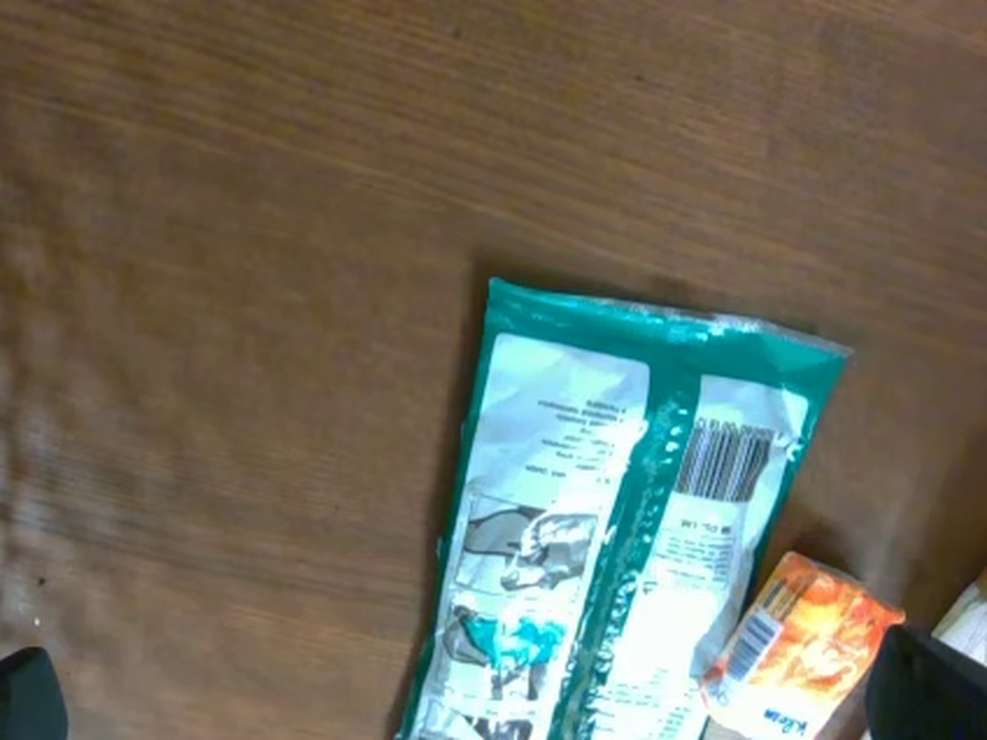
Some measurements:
To pass between the orange packet located at column 797, row 659 and the green-and-white plastic packet located at column 645, row 408 without going around either, which side of the orange packet located at column 797, row 659 should the fingers skim past, right or left?
left
Where would the barcode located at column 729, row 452 land, top or bottom, once the image is given a quarter-turn counterclockwise?
top
If a tag for the gripper must sit beside it facing away from the barcode, should it go on the gripper's right or left side?
left
If you reflected this image in a mirror held along its bottom edge, would the reflection show the green-and-white plastic packet located at column 645, row 408 to the right or left of the orange packet located at column 797, row 659?
left
